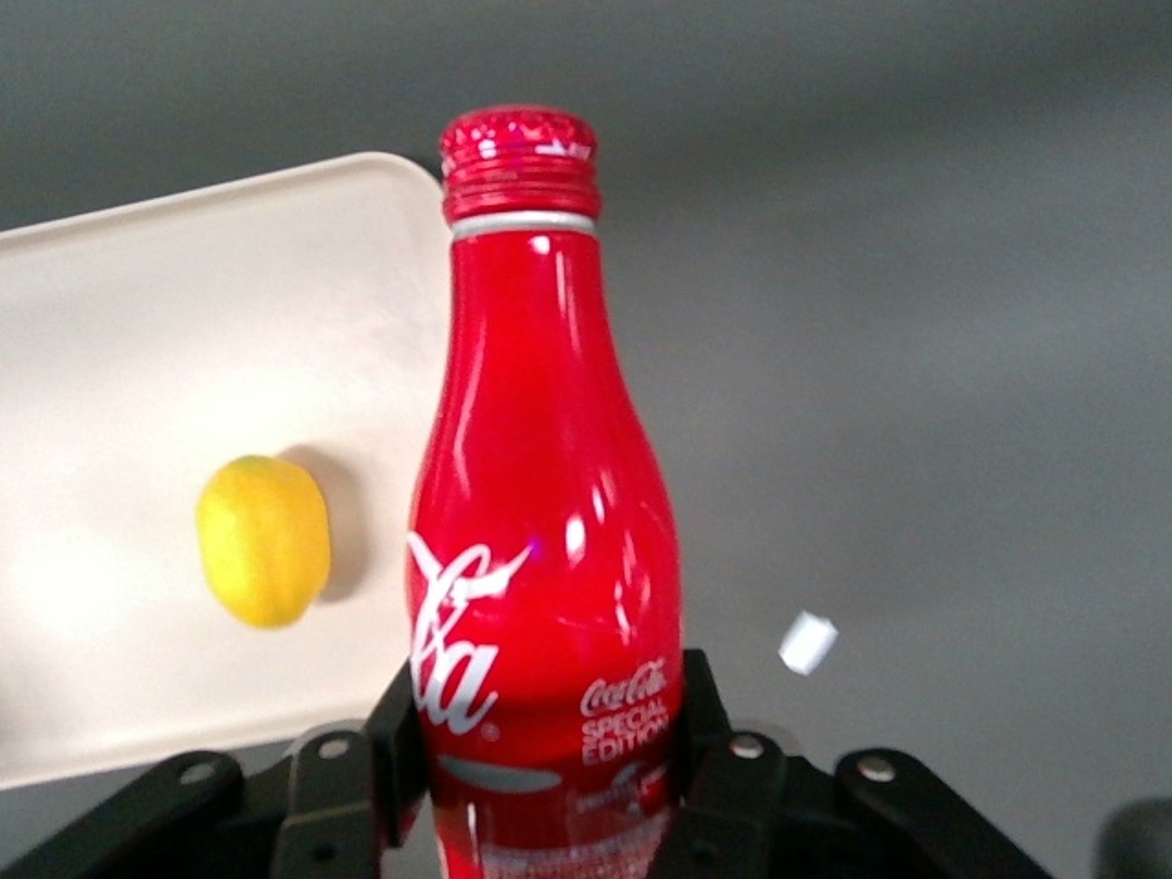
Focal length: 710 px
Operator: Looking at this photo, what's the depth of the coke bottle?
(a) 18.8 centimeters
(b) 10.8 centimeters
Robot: (b)
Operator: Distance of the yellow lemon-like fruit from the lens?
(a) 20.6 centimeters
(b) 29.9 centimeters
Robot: (b)
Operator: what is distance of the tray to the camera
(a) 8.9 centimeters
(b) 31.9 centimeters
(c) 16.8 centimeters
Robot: (b)
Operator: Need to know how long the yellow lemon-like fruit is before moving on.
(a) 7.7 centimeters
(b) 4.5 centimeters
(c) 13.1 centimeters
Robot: (a)
